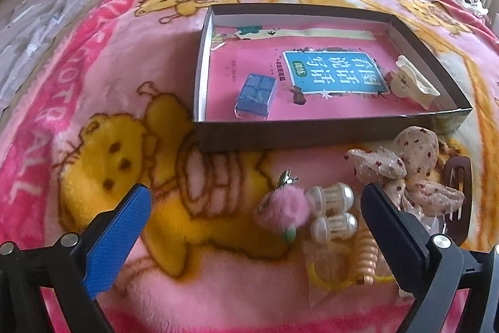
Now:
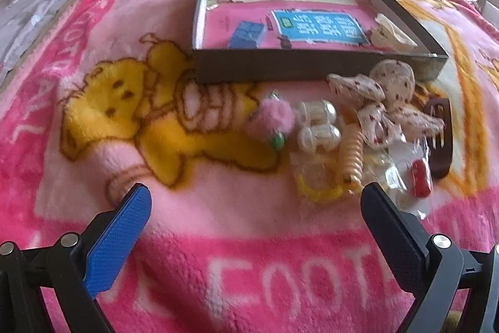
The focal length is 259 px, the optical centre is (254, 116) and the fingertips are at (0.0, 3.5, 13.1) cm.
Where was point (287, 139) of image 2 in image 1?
[299, 229]
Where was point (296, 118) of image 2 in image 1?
[310, 210]
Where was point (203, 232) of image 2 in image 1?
[212, 325]
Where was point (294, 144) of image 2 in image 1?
[307, 234]
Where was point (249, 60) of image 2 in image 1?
[258, 131]
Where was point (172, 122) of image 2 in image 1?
[176, 204]
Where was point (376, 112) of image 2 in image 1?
[397, 195]
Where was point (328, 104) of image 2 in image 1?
[346, 188]
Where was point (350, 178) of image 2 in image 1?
[363, 279]
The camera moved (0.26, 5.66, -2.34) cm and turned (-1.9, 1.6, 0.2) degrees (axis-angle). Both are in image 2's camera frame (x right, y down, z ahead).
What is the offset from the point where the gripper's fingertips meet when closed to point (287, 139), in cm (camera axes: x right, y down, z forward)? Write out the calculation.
Same point in image 1: (299, 229)
Lens distortion: too large to triangulate
Estimated depth ≈ 20.2 cm
Right of the camera = (x - centre x) * depth / focal length = (287 - 254) * 20.2 / 259 = 2.6 cm
Down from the camera = (y - centre y) * depth / focal length = (139 - 116) * 20.2 / 259 = 1.8 cm
Offset = (right, down, depth) - fingertips = (2.6, 1.8, 20.2) - (0.0, 3.5, 13.1) = (2.6, -1.7, 7.1) cm
Between the fingers? no
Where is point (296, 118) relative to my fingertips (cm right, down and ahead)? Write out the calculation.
Same point in image 1: (310, 210)
Lens distortion: small
Without the rotation = (310, 210) rotated by (1.9, -1.6, -0.2) degrees = (302, 200)
Parallax in y = 200 - 118 = 82 px
Pixels from centre = 200 - 116 = 84 px
Depth = (focal length * move down - pixels from centre * move ahead) / parallax = (259 * 5.66 - 84 * (-2.34)) / 82 = (1465.94 - (-196.56)) / 82 = 1662.5 / 82 = 20.3 cm
Right of the camera = (x - centre x) * depth / focal length = (296 - 254) * 20.3 / 259 = 3.3 cm
Down from the camera = (y - centre y) * depth / focal length = (118 - 116) * 20.3 / 259 = 0.2 cm
Offset = (right, down, depth) - fingertips = (3.3, 0.2, 20.3) - (0.0, 3.5, 13.1) = (3.3, -3.3, 7.2) cm
Between the fingers? no
